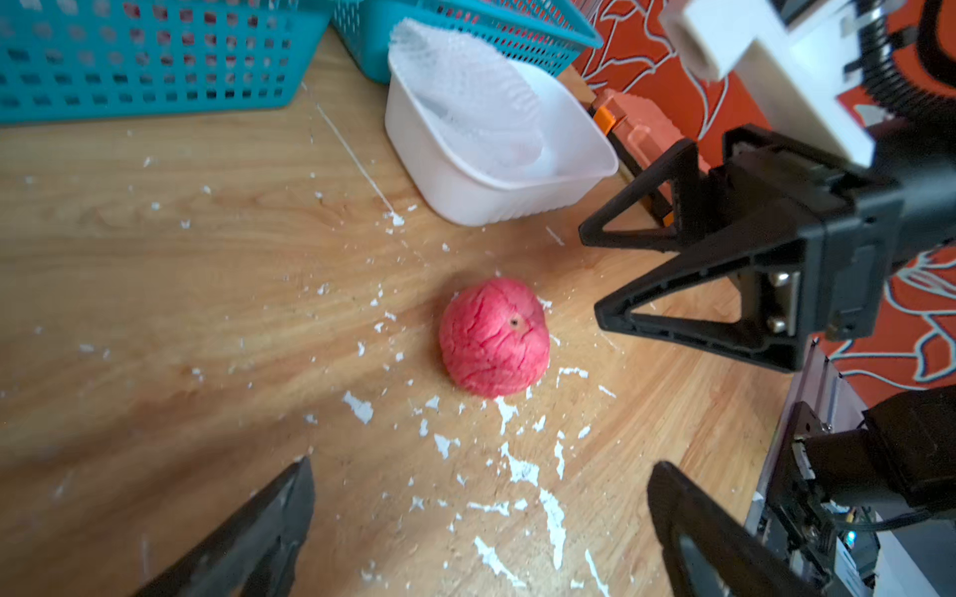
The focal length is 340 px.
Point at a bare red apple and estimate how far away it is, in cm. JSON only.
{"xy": [494, 336], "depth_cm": 18.7}
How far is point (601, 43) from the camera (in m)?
0.442
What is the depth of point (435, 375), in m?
0.221
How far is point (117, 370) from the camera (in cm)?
15.0
